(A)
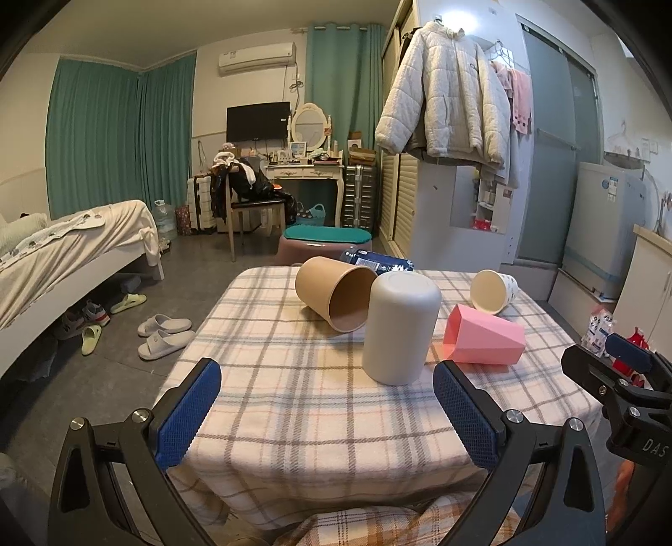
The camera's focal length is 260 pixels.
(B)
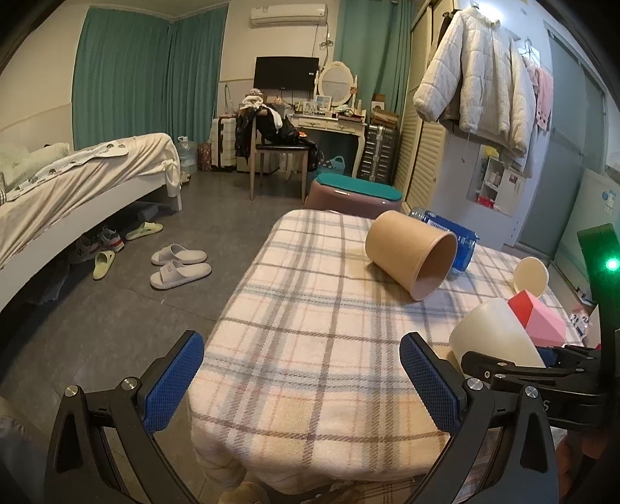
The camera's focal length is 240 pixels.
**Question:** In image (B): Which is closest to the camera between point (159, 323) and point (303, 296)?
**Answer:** For point (159, 323) versus point (303, 296), closer to the camera is point (303, 296).

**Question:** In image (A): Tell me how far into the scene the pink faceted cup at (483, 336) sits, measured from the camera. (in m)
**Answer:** Relative to the camera, the pink faceted cup at (483, 336) sits at a depth of 0.24 m.

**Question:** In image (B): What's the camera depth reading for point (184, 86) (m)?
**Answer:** The distance between the lens and point (184, 86) is 2.32 m.

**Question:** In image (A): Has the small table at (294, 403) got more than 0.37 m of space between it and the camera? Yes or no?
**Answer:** No.

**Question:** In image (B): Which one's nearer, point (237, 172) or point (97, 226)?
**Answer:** Looking at point (237, 172) and point (97, 226), the camera sits closer to point (97, 226).

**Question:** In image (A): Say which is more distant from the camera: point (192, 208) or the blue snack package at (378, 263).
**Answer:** Of the two, point (192, 208) and the blue snack package at (378, 263), the farther is point (192, 208).

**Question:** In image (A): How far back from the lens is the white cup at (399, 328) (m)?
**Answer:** The distance from the camera to the white cup at (399, 328) comes out to 0.22 m.

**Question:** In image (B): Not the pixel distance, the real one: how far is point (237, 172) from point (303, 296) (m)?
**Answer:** Point (237, 172) and point (303, 296) sit about 2.65 m from each other.

